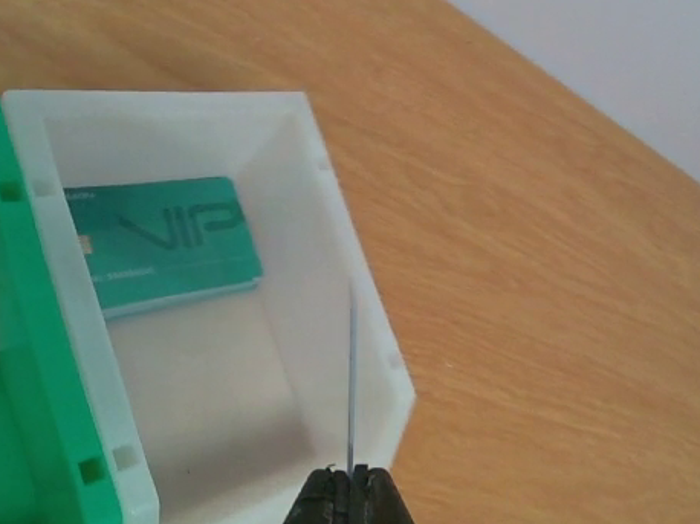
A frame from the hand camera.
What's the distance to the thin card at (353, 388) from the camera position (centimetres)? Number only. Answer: 26.3
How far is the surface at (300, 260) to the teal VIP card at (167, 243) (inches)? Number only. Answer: 2.4
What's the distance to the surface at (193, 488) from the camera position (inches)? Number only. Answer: 10.0
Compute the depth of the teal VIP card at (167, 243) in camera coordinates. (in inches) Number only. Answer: 10.5
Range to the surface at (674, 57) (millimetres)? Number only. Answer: 517
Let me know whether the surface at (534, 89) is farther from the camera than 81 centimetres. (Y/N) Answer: N
